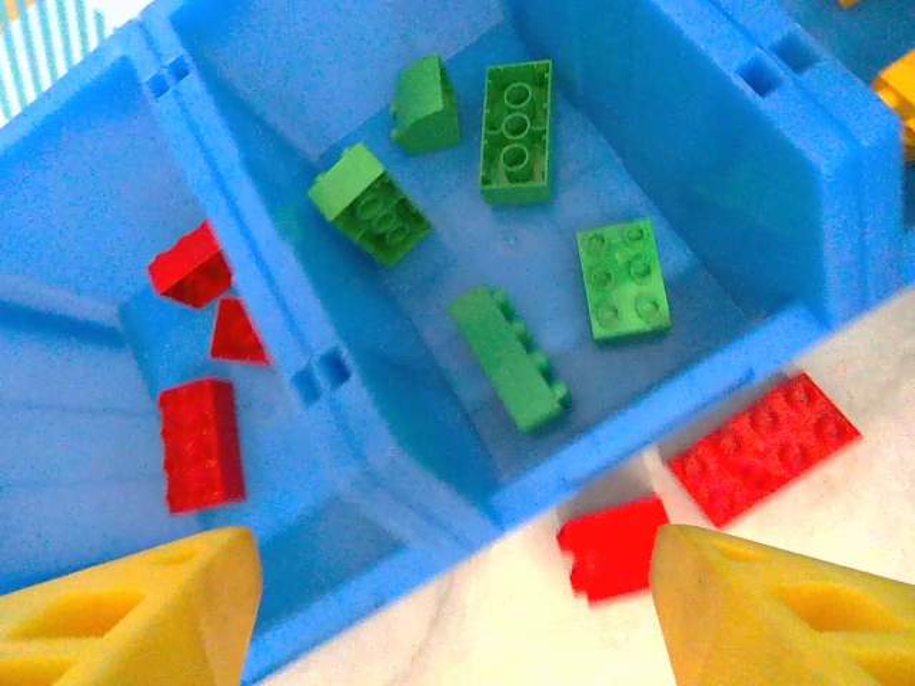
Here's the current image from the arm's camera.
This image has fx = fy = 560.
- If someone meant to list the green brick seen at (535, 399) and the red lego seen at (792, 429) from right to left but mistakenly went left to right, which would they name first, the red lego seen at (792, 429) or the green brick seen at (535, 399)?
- The green brick
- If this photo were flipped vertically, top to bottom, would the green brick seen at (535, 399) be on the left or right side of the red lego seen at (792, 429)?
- Left
